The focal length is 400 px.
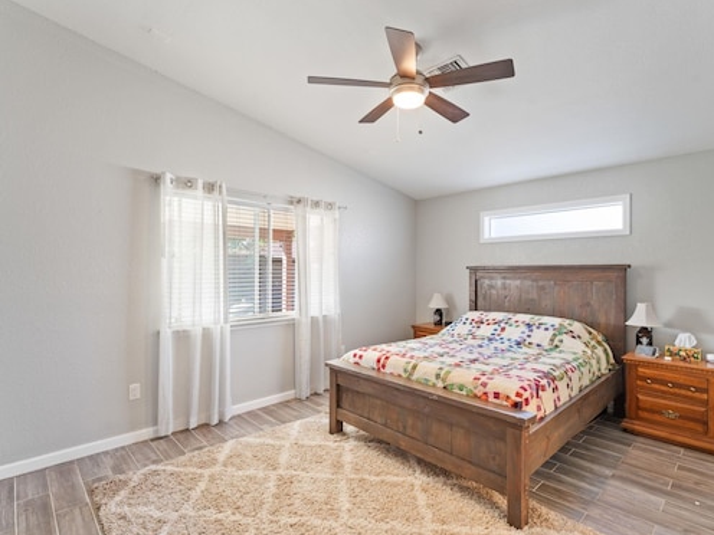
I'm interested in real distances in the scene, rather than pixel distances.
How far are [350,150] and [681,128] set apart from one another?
301 cm

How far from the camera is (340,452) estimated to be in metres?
3.01

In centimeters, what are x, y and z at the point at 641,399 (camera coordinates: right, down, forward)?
(241, 112, 319)

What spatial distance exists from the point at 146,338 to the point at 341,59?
275 centimetres

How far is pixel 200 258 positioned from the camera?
12.0 ft

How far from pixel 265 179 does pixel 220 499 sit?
9.56ft

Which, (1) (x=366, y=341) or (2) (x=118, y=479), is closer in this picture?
(2) (x=118, y=479)

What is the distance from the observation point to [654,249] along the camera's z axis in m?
3.57

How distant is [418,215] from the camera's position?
5769 millimetres

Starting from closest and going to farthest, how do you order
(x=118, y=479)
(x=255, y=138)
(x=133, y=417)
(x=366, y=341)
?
(x=118, y=479)
(x=133, y=417)
(x=255, y=138)
(x=366, y=341)

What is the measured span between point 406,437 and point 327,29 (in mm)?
2853

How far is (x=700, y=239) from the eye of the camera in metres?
3.32

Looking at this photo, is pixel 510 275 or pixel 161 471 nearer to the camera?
pixel 161 471

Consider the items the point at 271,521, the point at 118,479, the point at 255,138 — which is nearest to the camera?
the point at 271,521

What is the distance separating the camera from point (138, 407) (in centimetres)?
341

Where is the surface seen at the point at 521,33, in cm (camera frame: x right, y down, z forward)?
(101, -142, 241)

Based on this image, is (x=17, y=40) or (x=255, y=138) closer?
(x=17, y=40)

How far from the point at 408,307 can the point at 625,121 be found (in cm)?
344

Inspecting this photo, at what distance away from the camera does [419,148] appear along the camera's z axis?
163 inches

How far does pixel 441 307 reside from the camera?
5.17 m

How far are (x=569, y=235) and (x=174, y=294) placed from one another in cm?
394

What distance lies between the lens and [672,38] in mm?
2209

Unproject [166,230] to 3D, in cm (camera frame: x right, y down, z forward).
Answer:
(-160, -30, 347)
